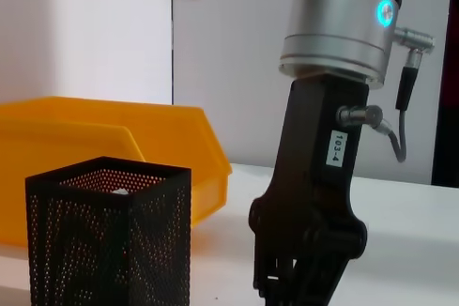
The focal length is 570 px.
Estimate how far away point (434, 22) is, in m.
0.784
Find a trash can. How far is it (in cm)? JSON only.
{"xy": [110, 219], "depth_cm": 31.3}
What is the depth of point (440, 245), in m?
0.552
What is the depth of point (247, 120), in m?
0.881
